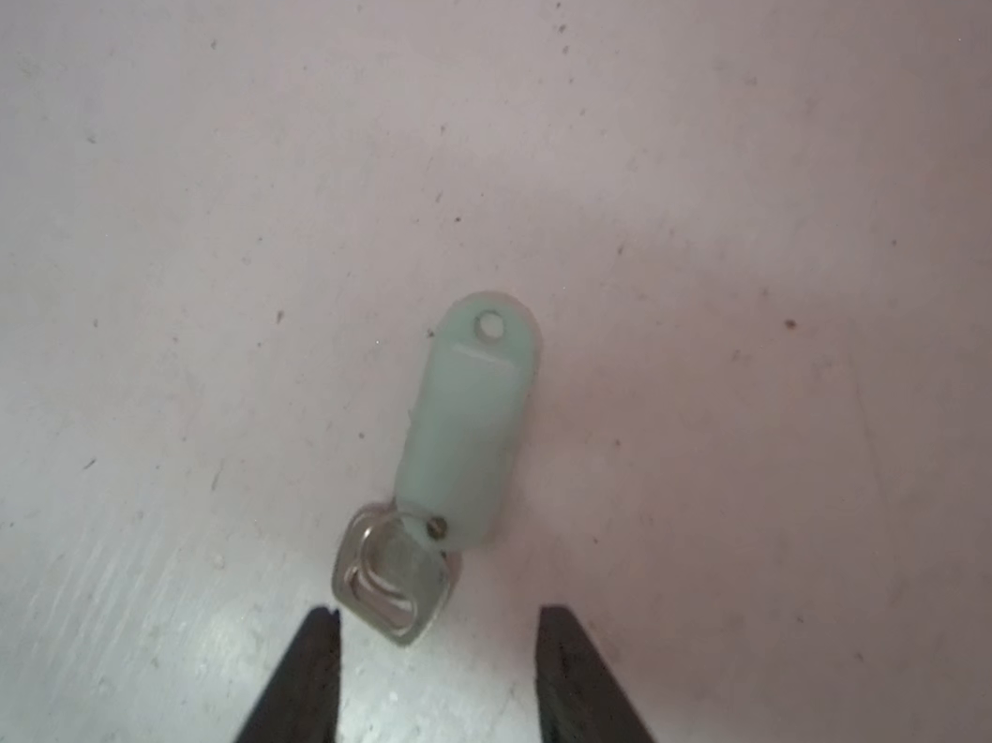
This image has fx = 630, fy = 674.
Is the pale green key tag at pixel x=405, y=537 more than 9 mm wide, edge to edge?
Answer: yes
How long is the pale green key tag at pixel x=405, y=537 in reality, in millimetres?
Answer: 70 mm
